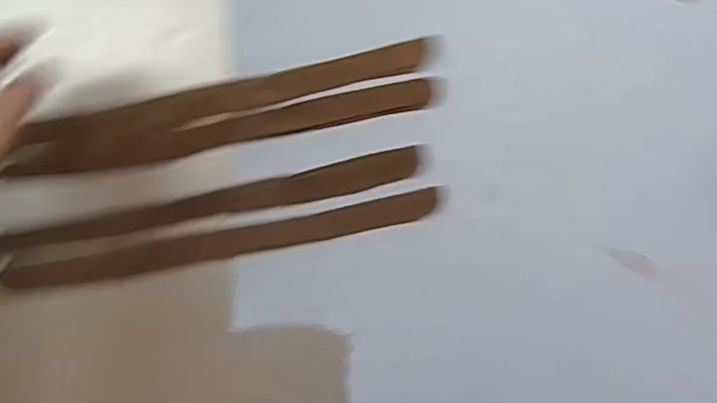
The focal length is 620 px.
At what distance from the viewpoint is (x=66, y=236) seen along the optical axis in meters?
0.456

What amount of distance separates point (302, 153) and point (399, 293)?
114 millimetres

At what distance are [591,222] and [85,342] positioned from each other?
1.197 feet

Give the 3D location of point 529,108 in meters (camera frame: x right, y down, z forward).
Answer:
(0.116, -0.063, 0.403)

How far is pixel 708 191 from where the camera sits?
14.88 inches

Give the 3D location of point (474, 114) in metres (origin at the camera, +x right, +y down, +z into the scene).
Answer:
(0.079, -0.059, 0.405)

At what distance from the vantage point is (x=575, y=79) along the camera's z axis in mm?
396

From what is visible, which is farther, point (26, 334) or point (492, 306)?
point (26, 334)

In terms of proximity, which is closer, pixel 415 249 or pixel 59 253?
pixel 415 249

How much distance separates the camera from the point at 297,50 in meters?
0.425

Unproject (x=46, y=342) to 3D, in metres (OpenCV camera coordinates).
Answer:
(-0.216, 0.098, 0.463)

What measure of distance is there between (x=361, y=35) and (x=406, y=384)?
0.778 feet

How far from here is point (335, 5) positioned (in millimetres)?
416

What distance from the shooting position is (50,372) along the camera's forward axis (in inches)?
18.35

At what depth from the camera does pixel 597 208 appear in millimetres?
402

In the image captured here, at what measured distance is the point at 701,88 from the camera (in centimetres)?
37.6

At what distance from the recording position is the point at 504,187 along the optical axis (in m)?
0.409

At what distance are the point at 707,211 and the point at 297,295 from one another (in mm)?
277

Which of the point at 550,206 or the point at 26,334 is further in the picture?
the point at 26,334

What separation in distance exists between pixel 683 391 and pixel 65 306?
42.0cm
